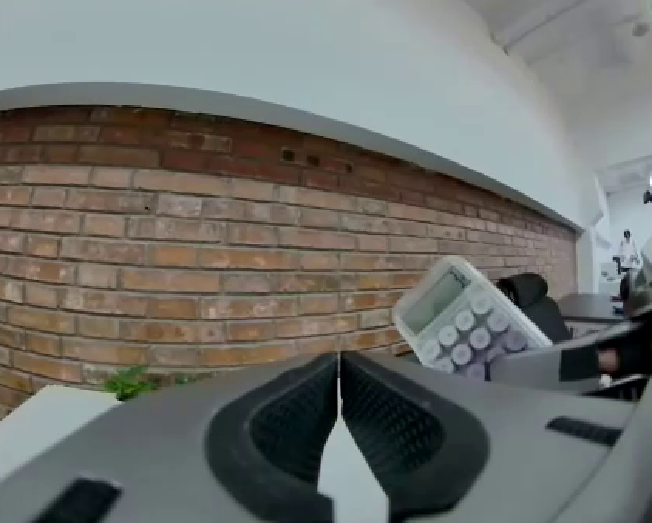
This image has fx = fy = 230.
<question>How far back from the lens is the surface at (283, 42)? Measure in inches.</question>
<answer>17.6 inches.</answer>
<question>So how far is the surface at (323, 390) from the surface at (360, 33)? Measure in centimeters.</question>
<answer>91.5 centimeters.</answer>
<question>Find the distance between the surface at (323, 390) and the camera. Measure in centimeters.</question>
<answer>9.8 centimeters.</answer>
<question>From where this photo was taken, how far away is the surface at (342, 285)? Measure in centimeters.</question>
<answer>64.4 centimeters.</answer>
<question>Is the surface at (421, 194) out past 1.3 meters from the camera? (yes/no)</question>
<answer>No.</answer>
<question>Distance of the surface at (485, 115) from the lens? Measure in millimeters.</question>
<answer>818 millimeters.</answer>
